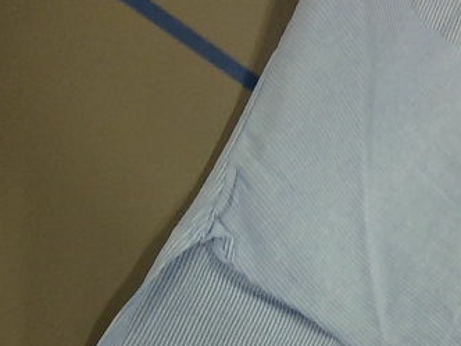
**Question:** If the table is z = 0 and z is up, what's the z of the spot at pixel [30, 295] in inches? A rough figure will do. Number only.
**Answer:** 0

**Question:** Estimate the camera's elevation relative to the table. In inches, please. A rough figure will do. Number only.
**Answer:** 14

